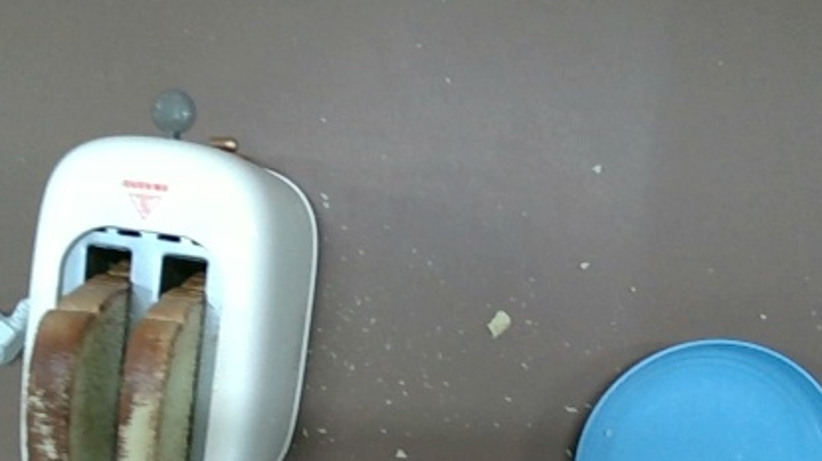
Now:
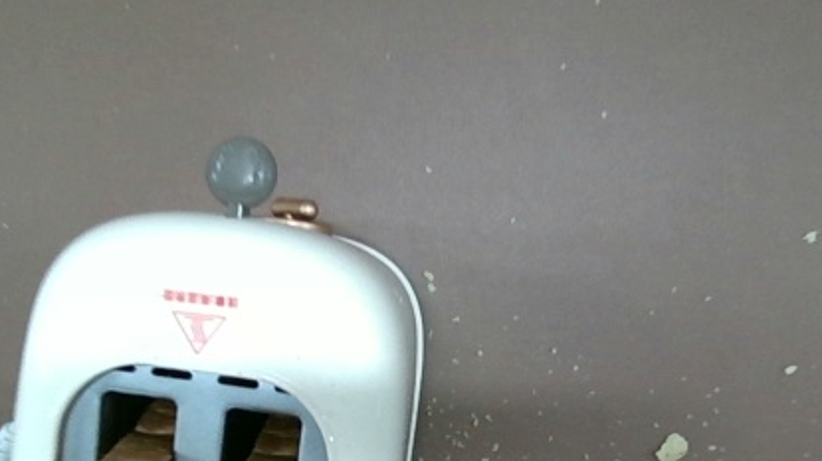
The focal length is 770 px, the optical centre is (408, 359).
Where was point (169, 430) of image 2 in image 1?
[127, 271]
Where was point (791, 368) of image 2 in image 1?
[585, 264]
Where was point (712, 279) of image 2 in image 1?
[526, 200]
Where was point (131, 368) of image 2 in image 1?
[104, 230]
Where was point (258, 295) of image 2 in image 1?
[180, 183]
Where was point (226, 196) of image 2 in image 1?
[163, 126]
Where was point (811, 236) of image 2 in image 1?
[597, 168]
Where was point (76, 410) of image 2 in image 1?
[70, 256]
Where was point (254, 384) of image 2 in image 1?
[178, 239]
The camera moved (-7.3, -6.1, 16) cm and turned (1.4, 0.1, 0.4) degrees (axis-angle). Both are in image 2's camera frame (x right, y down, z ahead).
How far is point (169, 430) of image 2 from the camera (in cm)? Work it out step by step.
Same point in image 1: (127, 271)
Lens distortion: small
Corrected for the turn = (127, 271) rotated by (-1.4, -0.1, -0.4) degrees = (126, 292)
Shift in y = 292 - 430 = -138 px
Pixels from centre = 292 - 359 = -67 px
Depth = (focal length * move down - pixels from centre * move ahead) / shift = (770 * (-6.1) - (-67) * 16) / (-138) = (-4697 - (-1072)) / (-138) = -3625 / (-138) = 26.3 cm
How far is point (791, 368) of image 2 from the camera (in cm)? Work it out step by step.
Same point in image 1: (585, 264)
Lens distortion: small
Corrected for the turn = (585, 264) rotated by (-1.4, -0.1, -0.4) degrees = (583, 282)
Shift in x = 583 - 791 = -208 px
Pixels from centre = 583 - 408 = 175 px
Depth = (focal length * move right - pixels from centre * move ahead) / shift = (770 * (-7.3) - 175 * 16) / (-208) = (-5621 - 2800) / (-208) = -8421 / (-208) = 40.5 cm
